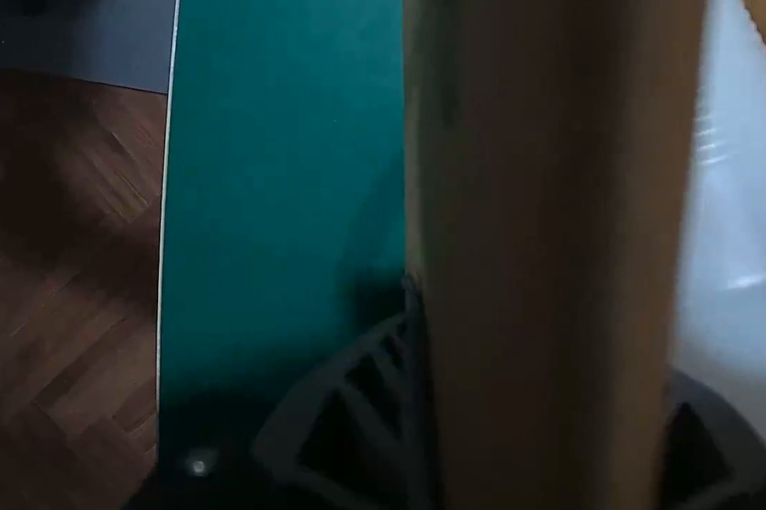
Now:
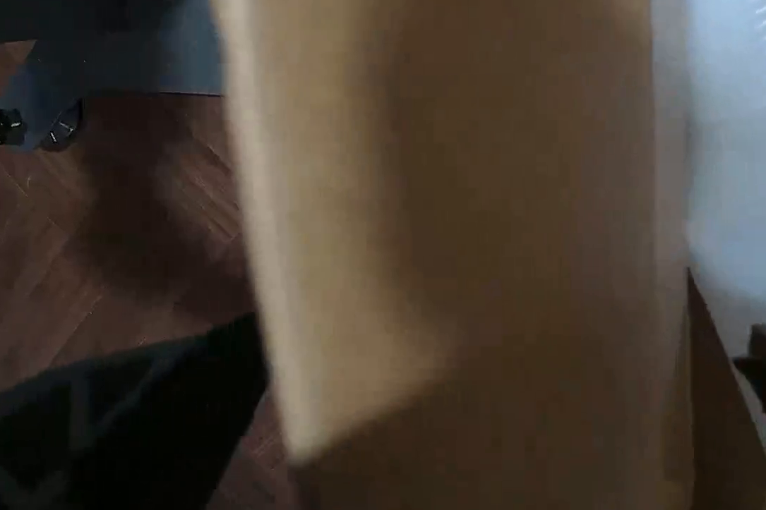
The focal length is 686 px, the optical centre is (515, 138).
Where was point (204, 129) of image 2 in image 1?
[109, 117]
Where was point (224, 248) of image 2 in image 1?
[117, 232]
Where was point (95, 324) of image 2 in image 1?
out of view
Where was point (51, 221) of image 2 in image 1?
out of view
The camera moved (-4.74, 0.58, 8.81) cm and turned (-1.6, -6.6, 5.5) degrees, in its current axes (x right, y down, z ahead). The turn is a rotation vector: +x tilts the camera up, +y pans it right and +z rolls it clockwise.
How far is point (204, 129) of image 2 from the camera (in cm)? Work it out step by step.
Same point in image 1: (109, 117)
Lens distortion: too large to triangulate
Depth ≈ 105.2 cm
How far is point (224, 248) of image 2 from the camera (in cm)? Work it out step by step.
Same point in image 1: (117, 232)
Lens distortion: too large to triangulate
Depth ≈ 109.3 cm
